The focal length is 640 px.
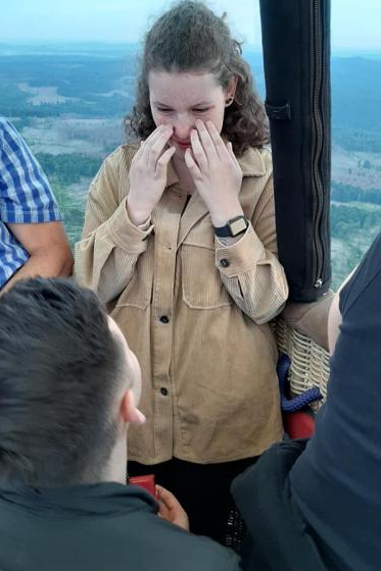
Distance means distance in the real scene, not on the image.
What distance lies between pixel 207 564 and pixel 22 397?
365mm

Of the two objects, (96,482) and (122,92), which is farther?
(122,92)

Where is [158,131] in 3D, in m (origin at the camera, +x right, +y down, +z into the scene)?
(-0.07, -0.35, 1.42)

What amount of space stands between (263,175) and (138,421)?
0.71m

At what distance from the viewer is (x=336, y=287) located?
1563mm

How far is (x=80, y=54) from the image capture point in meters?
1.94

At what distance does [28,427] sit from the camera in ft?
2.90

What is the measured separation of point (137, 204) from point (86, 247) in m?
0.18

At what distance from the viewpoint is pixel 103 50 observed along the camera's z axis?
5.88 feet

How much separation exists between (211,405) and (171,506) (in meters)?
0.25

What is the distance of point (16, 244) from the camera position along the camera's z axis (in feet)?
5.88

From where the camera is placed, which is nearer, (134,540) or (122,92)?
(134,540)

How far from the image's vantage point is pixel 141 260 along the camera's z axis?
4.88 feet

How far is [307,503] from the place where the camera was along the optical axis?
1.00m

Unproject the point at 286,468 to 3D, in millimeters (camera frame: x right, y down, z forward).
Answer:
(171, 326, 1130)

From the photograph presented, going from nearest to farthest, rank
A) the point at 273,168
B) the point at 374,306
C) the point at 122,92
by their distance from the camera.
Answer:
the point at 374,306
the point at 273,168
the point at 122,92

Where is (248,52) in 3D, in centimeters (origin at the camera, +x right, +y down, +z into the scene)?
(13, -54, 147)

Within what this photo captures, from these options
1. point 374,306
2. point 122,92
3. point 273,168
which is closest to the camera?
point 374,306

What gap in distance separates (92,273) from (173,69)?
494 millimetres

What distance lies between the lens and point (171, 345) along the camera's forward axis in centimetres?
149

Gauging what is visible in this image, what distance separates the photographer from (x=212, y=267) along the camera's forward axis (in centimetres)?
146

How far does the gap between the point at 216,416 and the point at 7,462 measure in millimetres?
701

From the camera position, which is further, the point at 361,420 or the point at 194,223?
the point at 194,223
